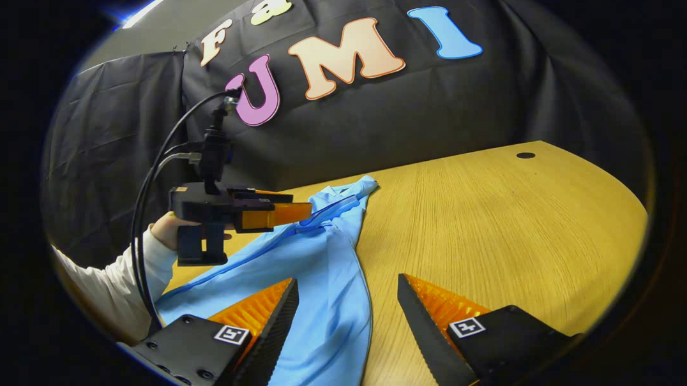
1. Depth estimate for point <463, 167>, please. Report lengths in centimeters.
I'd say 46.8 centimeters.
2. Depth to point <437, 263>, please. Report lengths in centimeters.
Roughly 20.9 centimeters from the viewpoint.
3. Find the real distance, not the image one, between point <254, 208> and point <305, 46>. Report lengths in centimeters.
About 73.0 centimeters.
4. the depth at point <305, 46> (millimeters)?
Looks like 562 millimeters.
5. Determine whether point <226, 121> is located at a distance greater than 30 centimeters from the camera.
yes
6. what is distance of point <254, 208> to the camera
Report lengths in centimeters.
20.2 centimeters.
